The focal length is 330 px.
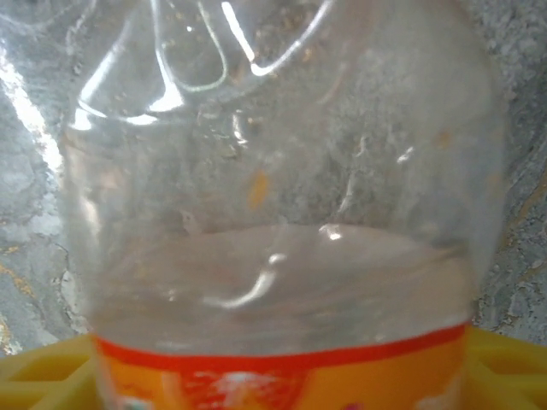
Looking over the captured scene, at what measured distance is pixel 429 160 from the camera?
0.076 m

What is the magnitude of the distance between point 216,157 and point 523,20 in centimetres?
7.1

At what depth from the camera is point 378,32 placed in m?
0.069

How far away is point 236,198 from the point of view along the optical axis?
75 mm

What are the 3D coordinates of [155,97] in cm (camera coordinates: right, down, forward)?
(-2.5, -2.3, 7.0)

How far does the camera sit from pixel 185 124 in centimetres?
7.1

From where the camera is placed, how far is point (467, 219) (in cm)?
8.3

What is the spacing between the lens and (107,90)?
0.229 ft

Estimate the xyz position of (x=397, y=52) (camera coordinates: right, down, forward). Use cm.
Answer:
(2.6, -3.2, 7.0)

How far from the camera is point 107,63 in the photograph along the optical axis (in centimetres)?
6.8

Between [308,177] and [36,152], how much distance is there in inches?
2.40

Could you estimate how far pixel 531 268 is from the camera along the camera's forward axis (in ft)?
0.301

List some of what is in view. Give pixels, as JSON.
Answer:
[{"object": "orange-red label", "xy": [282, 380]}]

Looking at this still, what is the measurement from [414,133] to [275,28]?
0.038 meters

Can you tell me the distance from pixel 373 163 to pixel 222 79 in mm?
38
